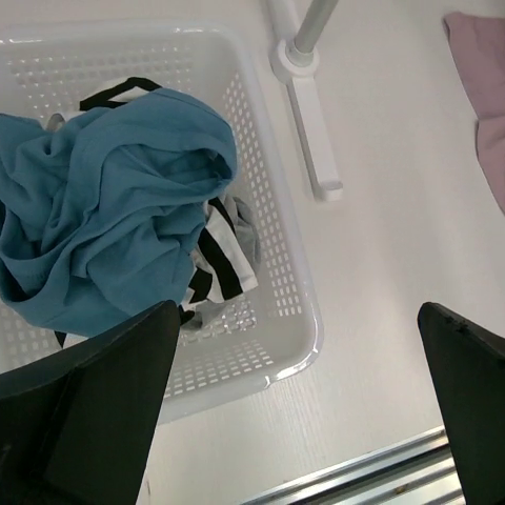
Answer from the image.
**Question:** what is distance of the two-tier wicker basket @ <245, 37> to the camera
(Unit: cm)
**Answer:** I'd need a view that shows the two-tier wicker basket, and this one doesn't.

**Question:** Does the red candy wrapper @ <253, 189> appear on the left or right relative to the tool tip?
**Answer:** I don't see the red candy wrapper anywhere in the frame.

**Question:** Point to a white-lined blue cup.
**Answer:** I can't find the white-lined blue cup in this picture.

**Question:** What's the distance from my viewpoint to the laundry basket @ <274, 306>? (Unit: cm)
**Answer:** 42.9 centimeters.

